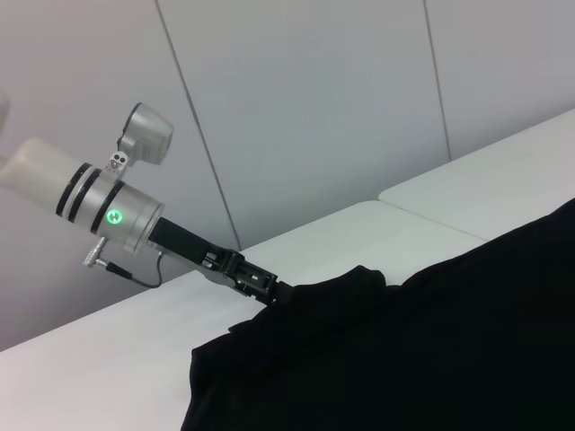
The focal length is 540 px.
The distance between the camera and the spot at 145,74 comes out to 78 centimeters.
From the lens, the spot at 265,262 is about 73 centimeters away.
The distance from the camera to the spot at 450,161 exceeds that to the spot at 522,266 by 41 centimeters.
The spot at 468,77 has a depth from the camera of 90 centimeters.
The z-distance from the camera to the spot at 257,292 is 55 centimeters.
The spot at 246,182 is at a depth of 87 centimeters.
Measured point to point, the spot at 522,266 and the spot at 265,262 are 33 centimeters apart.
